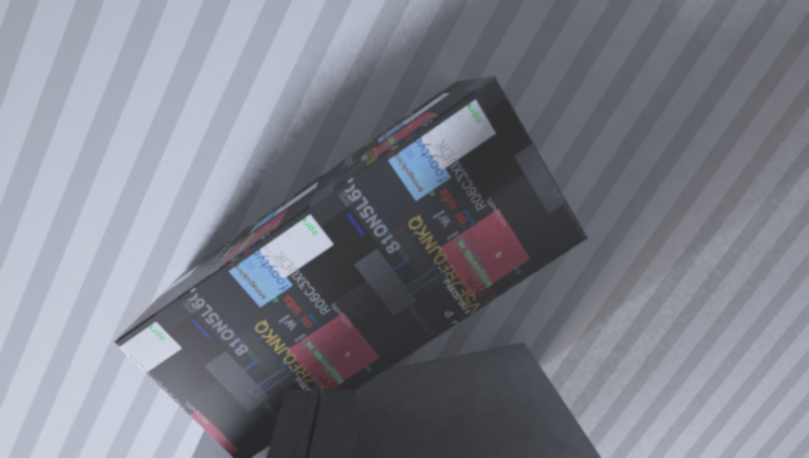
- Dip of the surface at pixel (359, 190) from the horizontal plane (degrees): 0
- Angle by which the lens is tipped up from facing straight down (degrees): 17
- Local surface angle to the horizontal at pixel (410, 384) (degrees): 90
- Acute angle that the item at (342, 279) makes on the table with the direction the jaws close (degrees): 35
